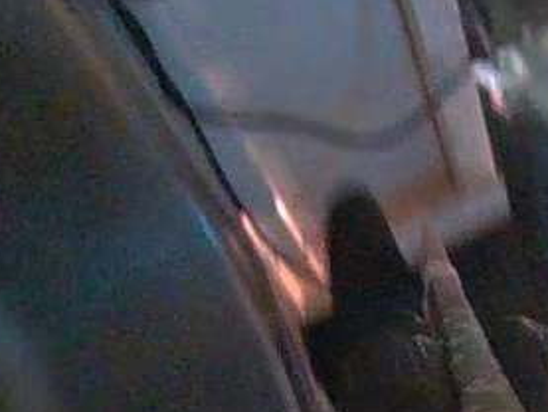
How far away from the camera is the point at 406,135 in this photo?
697 millimetres

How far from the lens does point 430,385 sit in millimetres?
74

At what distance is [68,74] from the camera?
479 millimetres

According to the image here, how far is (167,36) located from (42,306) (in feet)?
0.665

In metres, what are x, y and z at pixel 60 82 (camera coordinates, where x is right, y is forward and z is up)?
(-0.119, 0.480, 0.069)

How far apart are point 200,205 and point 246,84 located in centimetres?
11.5

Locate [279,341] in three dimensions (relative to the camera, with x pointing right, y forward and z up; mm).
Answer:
(5, 573, -98)

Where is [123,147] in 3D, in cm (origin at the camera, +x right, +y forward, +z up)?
(-9.1, 51.6, 3.5)

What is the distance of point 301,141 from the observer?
2.232ft

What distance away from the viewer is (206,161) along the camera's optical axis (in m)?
0.641

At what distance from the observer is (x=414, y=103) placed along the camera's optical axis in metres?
0.675

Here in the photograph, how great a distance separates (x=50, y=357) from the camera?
553 mm

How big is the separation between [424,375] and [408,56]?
1.927 ft

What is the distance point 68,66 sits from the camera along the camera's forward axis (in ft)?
1.566

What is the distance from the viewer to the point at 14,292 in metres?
0.542
